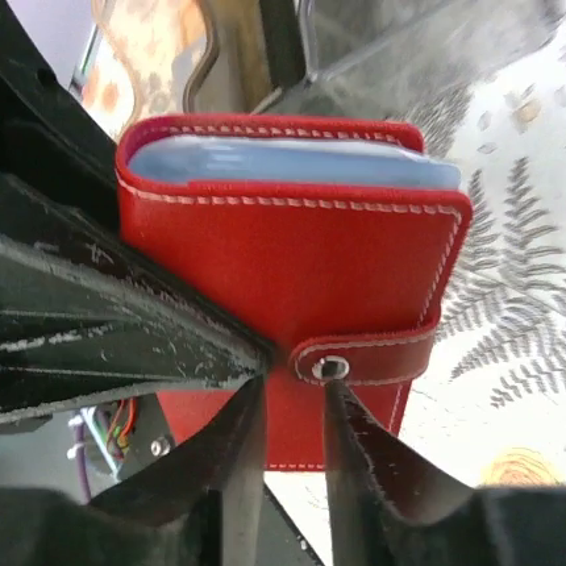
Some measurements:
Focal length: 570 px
Tell me the gap between the fingertips and the red folding leather card holder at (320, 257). A rough figure will do.
4 centimetres
